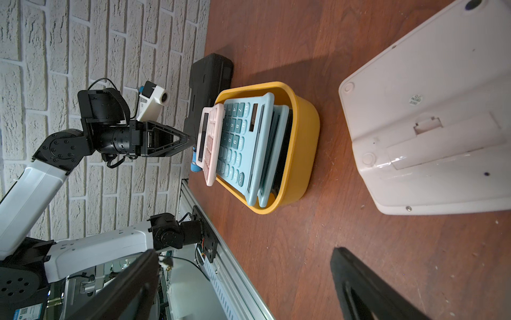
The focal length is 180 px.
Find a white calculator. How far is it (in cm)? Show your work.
Position in the image: (428, 125)
Edge pixels: (424, 22), (424, 214)
Apparent size = 214 - 22 = 192 px
Actual size ~ 15.1 cm
Distance from the camera = focal length * actual size / apparent size = 180 * 15.1 / 192 = 14.2 cm
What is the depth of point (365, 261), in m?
0.19
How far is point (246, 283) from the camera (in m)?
0.36
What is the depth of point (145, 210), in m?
0.75
